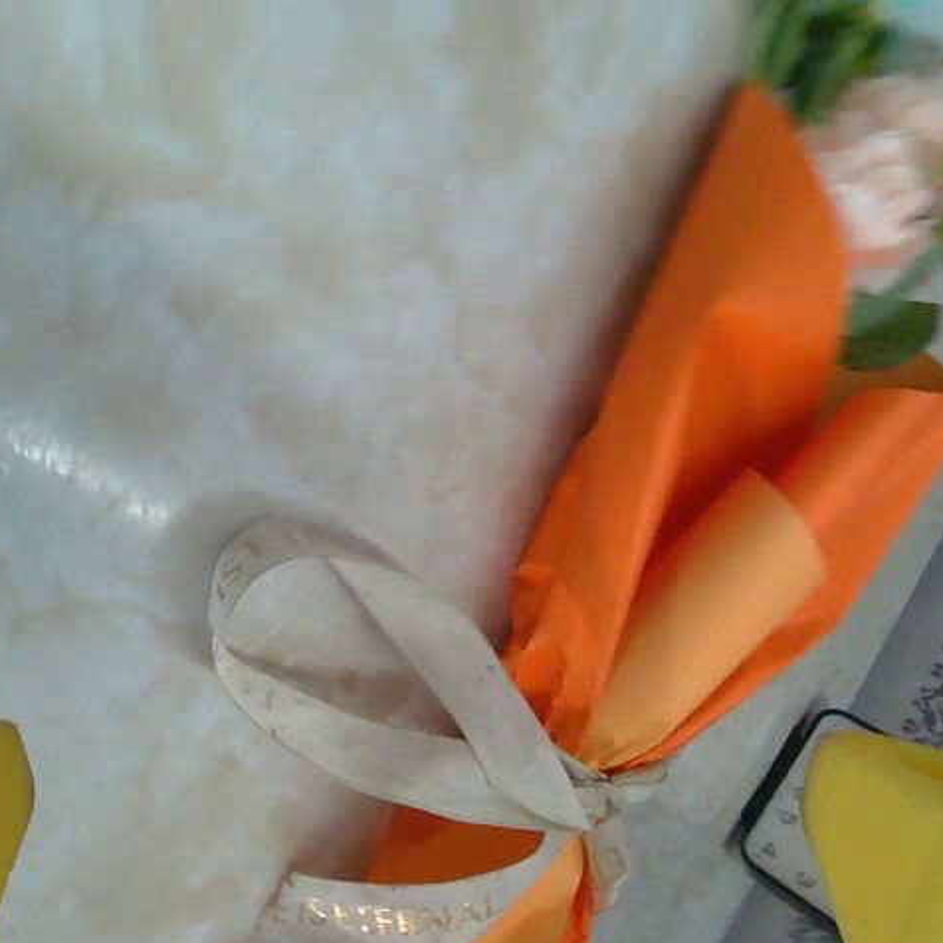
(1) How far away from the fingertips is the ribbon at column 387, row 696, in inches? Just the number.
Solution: 8
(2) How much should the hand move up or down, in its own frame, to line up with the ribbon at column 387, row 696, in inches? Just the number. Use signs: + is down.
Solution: 5
